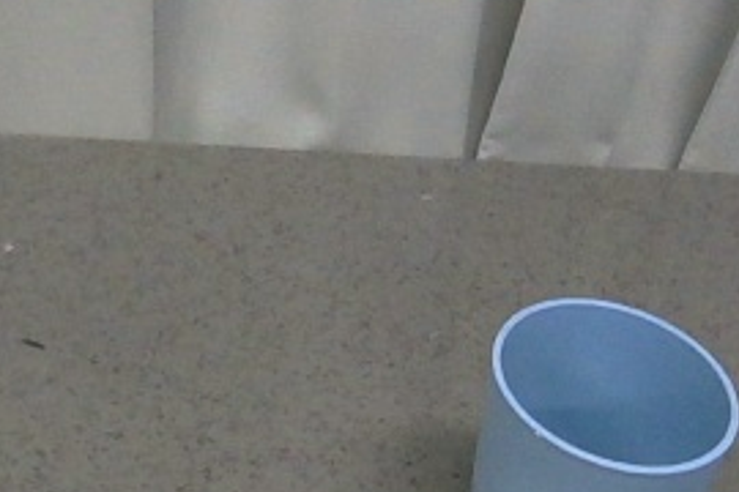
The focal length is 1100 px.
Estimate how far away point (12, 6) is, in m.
0.61
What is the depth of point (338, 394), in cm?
49.0
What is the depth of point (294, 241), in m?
0.58
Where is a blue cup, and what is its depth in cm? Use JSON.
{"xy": [608, 435], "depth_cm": 40.6}
